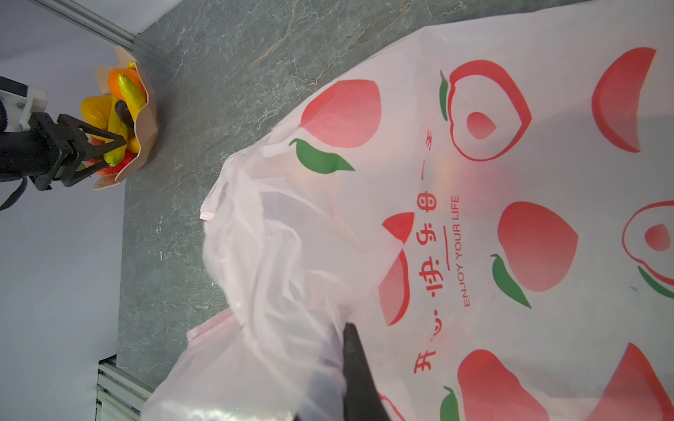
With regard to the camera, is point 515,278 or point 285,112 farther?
point 285,112

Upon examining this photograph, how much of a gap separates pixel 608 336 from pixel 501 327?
6.2cm

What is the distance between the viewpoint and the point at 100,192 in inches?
21.34

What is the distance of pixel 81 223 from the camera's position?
0.52 m

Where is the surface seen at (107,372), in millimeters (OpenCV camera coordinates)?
(-500, 337, 515)

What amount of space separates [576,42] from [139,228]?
2.271 feet

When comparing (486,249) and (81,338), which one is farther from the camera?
(81,338)

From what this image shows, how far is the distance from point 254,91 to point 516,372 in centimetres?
42.3

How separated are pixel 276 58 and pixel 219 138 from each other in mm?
149

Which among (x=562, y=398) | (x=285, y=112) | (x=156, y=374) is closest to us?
(x=562, y=398)

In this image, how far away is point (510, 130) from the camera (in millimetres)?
195

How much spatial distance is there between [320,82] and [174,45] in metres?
0.39

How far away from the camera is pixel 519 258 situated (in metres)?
0.19

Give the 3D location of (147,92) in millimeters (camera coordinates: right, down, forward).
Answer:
(-342, -194, 426)

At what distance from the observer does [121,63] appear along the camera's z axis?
471mm

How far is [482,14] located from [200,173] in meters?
0.43

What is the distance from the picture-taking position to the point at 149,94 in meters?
0.43

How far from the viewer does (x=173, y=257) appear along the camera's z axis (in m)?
0.42

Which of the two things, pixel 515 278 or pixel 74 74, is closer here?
pixel 515 278

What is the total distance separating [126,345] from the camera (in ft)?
1.60

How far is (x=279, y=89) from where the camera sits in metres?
0.33

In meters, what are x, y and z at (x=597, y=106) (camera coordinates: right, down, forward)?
(0.189, -0.068, 0.170)

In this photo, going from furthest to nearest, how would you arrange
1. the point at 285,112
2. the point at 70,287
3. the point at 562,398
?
the point at 70,287 → the point at 285,112 → the point at 562,398
